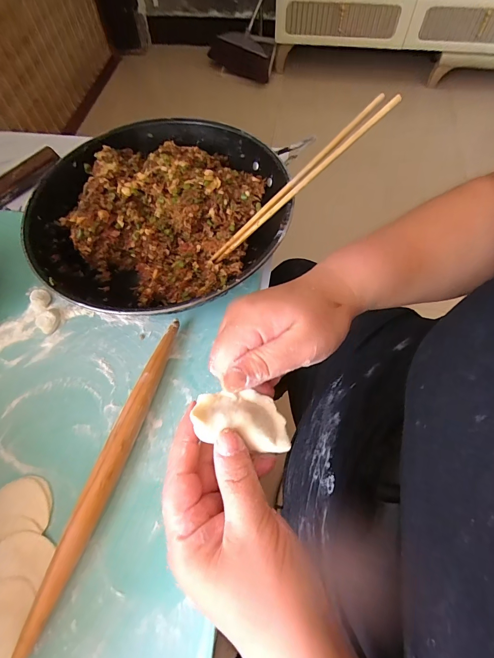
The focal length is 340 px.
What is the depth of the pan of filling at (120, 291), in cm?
44.0
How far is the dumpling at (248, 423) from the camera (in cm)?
19.1
